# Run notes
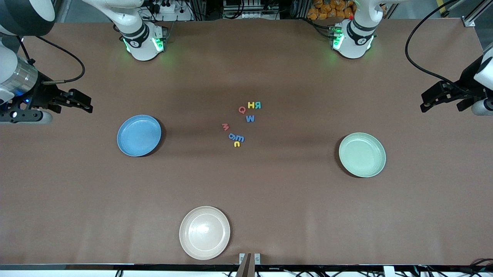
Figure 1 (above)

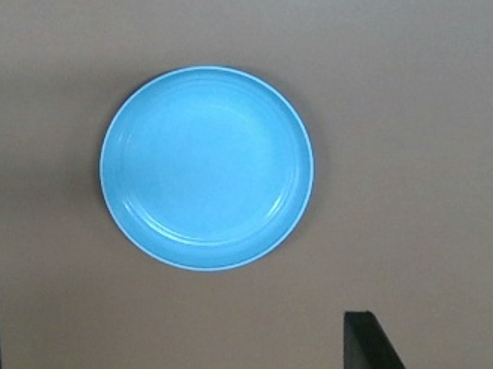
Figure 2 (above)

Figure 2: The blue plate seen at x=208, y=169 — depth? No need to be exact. Approximately 559 millimeters
